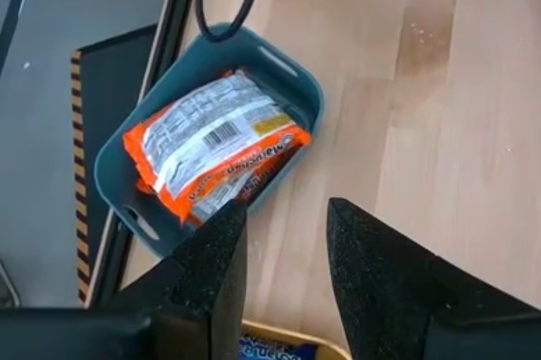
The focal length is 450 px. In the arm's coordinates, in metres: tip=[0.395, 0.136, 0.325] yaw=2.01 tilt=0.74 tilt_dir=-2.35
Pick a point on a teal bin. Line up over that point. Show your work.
Teal bin: pixel (117, 182)
Where the gripper would land: (364, 272)
Gap right in the picture ≈ -0.219 m
Gap up in the picture ≈ 0.083 m
Picture right, in the arm's axes = (cos(yaw), sin(yaw)) = (cos(2.01), sin(2.01)) = (-0.425, 0.905)
Picture up, in the arm's axes = (-sin(yaw), cos(yaw)) = (-0.905, -0.425)
Move = gap right × picture right + gap up × picture up = -0.219 × (-0.425, 0.905) + 0.083 × (-0.905, -0.425) = (0.018, -0.233) m
Goal = tip + move = (0.395, 0.136) + (0.018, -0.233) = (0.413, -0.097) m
Length of the move = √(0.018² + (-0.233)²) = 0.234 m
Lined up before moving (within 0.02 m)? 0.234 ≥ 0.02, so no
